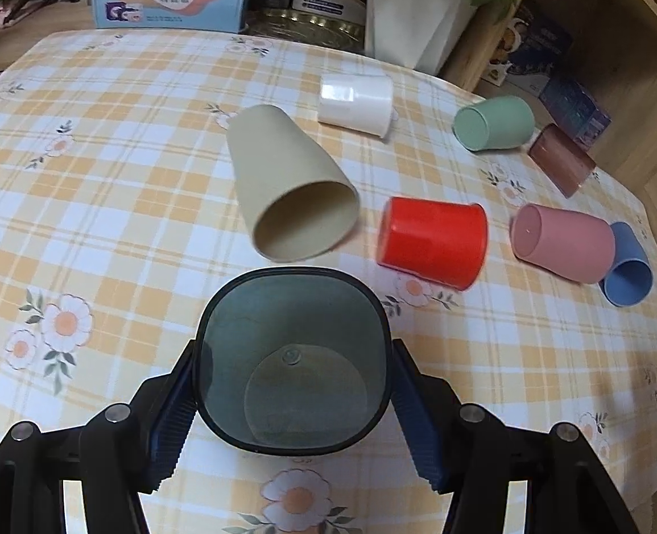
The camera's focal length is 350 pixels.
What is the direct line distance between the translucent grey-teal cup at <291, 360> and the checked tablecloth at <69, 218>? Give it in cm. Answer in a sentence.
A straight line from the translucent grey-teal cup at <291, 360> to the checked tablecloth at <69, 218> would be 21.4 centimeters long.
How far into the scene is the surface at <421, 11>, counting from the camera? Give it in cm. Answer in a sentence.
The image puts the surface at <421, 11> at a depth of 35.5 centimeters.
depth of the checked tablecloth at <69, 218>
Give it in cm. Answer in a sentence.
The depth of the checked tablecloth at <69, 218> is 20.3 centimeters.
